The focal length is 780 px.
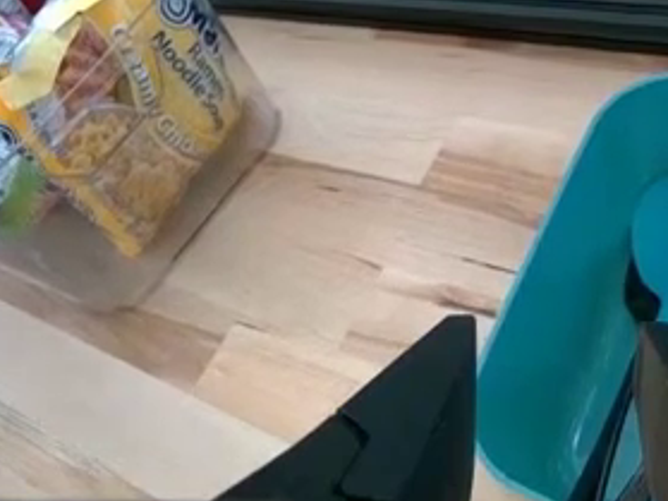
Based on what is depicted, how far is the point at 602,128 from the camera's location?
266mm

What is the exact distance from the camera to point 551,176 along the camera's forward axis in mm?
338

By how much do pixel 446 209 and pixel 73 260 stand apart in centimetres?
19.1

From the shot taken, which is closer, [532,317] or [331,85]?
[532,317]

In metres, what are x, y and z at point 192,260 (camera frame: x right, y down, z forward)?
(-0.071, 0.005, 0.427)

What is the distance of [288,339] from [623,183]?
0.167m

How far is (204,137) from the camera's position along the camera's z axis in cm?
40.5

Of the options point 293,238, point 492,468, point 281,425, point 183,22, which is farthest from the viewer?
point 293,238

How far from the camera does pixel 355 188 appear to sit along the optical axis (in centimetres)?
39.5

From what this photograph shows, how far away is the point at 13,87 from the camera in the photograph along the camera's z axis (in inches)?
13.58

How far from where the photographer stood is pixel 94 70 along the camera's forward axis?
0.349 m

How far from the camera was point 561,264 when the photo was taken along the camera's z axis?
26.2 centimetres

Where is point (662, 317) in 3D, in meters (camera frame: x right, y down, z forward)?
(0.109, 0.023, 0.245)

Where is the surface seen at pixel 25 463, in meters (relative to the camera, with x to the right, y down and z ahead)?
(-0.143, 0.101, 0.407)

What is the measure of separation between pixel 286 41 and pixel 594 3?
20.4cm

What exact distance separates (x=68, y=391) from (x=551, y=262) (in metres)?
0.267

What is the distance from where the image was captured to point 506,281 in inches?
12.68

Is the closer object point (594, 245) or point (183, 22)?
point (594, 245)

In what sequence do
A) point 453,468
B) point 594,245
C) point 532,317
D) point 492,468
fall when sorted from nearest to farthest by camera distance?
point 453,468 → point 492,468 → point 532,317 → point 594,245

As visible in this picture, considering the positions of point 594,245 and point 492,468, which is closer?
point 492,468

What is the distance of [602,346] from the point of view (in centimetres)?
27.9

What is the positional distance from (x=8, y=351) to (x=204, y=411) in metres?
0.149
